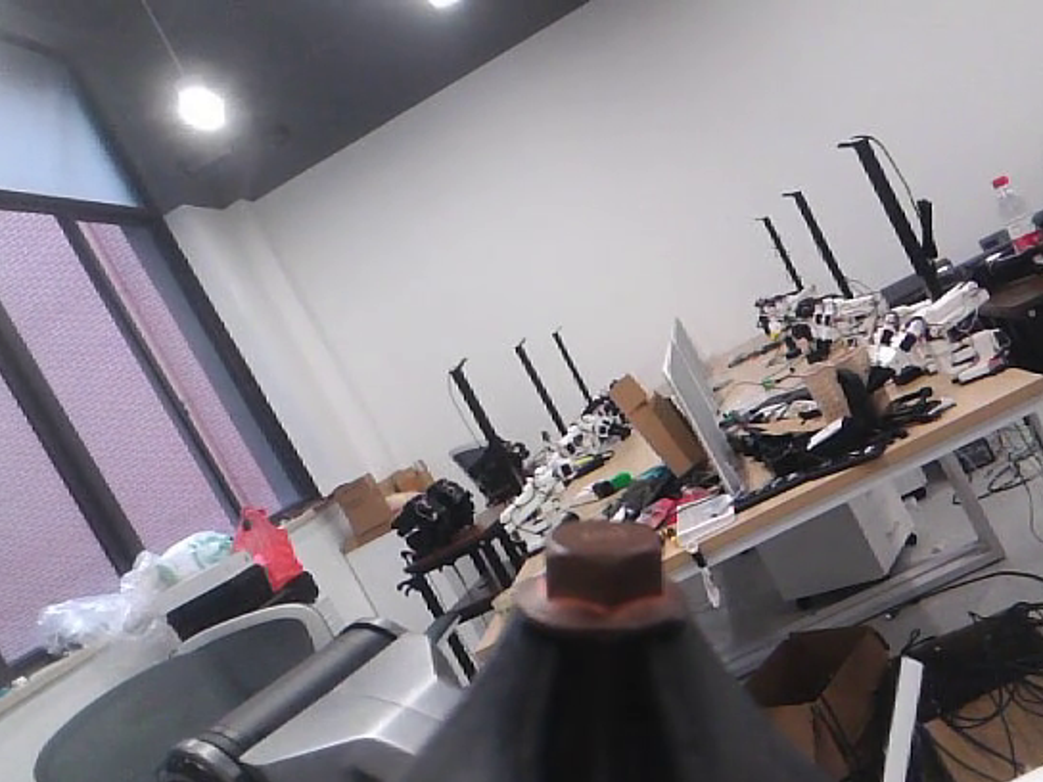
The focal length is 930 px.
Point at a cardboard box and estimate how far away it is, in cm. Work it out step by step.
Location: (652, 413)
Endpoints: (621, 377), (695, 465)
Size in the image = sqrt((695 - 621)^2 + (465 - 377)^2) = 115 px
Real size: about 28.2 cm
Distance from the camera = focal length * real size / size in the image = 930 * 28.2 / 115 = 228.1 cm
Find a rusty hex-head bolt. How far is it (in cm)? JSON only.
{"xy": [604, 564], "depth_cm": 10.7}
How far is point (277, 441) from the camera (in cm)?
491.0
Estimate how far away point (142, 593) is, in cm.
324.6
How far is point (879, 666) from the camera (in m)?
2.175
